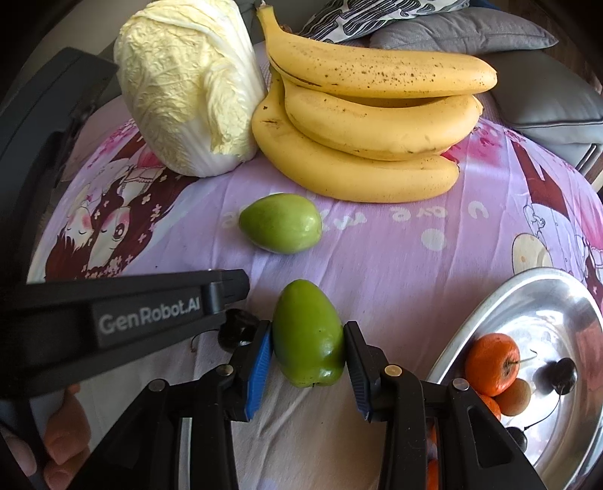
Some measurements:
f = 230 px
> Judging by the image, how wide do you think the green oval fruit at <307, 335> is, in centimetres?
3.4 centimetres
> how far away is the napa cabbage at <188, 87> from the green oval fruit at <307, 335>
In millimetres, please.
152 millimetres
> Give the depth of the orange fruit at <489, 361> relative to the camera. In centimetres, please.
8.5 centimetres
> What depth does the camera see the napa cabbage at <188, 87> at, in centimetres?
9.3 centimetres
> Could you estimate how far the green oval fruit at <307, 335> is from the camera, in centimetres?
9.8 centimetres
